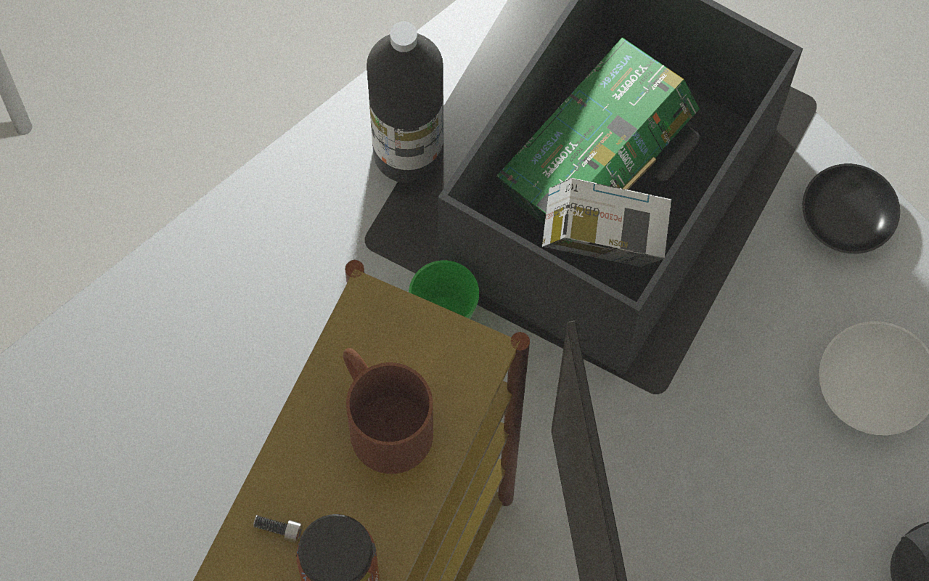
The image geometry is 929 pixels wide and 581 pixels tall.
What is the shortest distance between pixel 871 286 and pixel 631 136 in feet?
1.24

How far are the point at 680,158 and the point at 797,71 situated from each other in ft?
3.59

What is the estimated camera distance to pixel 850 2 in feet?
12.00

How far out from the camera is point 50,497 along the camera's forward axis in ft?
8.30

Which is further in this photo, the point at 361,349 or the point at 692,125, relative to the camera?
the point at 692,125

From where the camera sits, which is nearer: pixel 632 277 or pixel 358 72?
pixel 632 277

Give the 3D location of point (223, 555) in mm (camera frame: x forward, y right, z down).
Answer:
(1948, -217, 238)

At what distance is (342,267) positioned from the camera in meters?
2.64

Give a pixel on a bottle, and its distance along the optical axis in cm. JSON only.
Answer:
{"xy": [406, 104], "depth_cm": 246.9}

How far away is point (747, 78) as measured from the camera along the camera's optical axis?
8.585 feet

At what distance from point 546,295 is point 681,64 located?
1.240 ft

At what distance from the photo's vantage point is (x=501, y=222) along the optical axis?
2655mm

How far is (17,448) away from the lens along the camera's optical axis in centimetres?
255.2

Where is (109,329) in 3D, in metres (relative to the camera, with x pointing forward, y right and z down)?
(2.607, -0.426, 0.047)

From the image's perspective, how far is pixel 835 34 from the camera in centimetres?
363.5

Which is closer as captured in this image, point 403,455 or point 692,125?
point 403,455

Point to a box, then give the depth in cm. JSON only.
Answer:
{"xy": [602, 128], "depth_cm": 250.4}

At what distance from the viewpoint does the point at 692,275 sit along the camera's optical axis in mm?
2635

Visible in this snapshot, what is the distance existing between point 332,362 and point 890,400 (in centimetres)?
84.7
